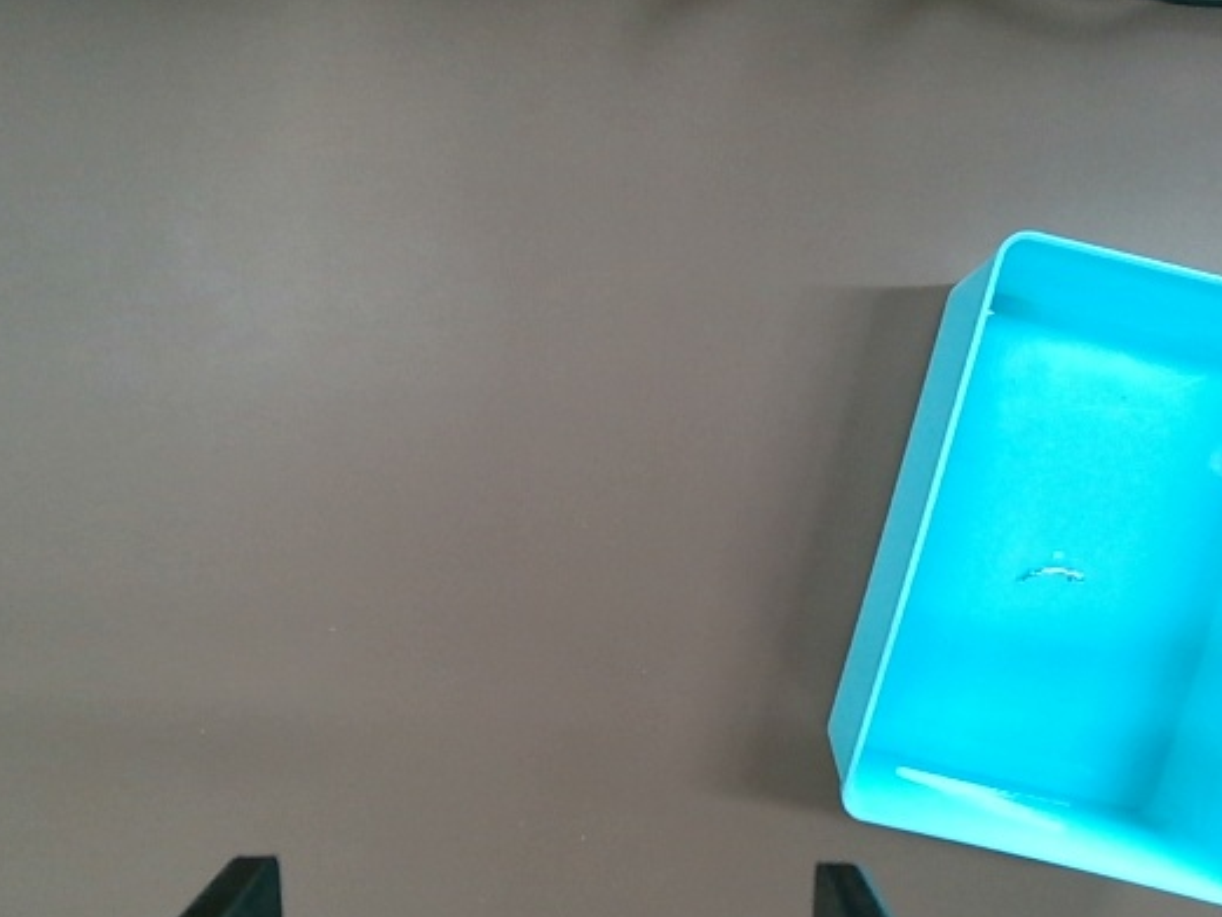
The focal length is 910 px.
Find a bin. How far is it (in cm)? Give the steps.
Location: (894, 601)
Endpoints: (1051, 862), (1192, 271)
Apparent span = √((1192 - 1051)² + (862 - 271)²) = 608 px
True span ≈ 32.2 cm
Distance = focal length · true span / apparent span = 910 · 32.2 / 608 = 48.2 cm
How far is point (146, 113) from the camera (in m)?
0.552
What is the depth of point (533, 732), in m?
0.605
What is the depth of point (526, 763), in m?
0.609
